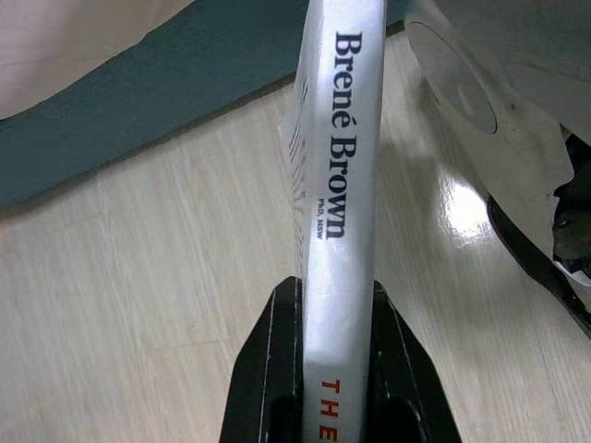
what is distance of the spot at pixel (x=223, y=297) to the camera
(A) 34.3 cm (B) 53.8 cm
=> (B) 53.8 cm
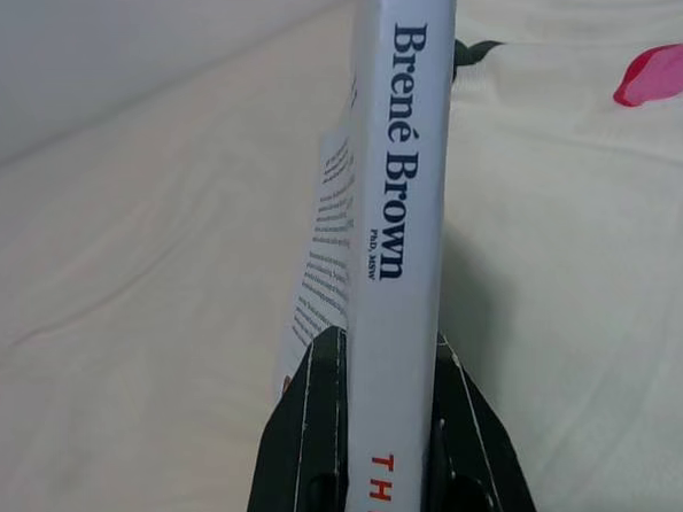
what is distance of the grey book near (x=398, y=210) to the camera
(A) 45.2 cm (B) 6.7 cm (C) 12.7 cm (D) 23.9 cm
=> (B) 6.7 cm
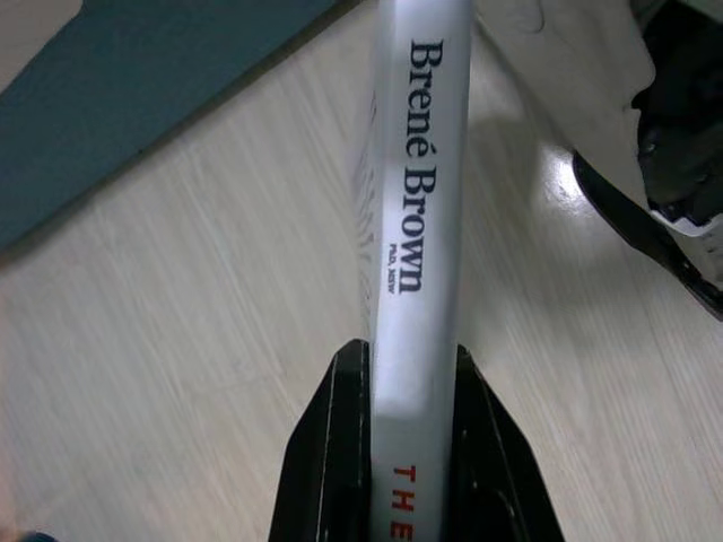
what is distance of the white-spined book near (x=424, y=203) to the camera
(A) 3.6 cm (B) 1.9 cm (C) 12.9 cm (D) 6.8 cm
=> (D) 6.8 cm
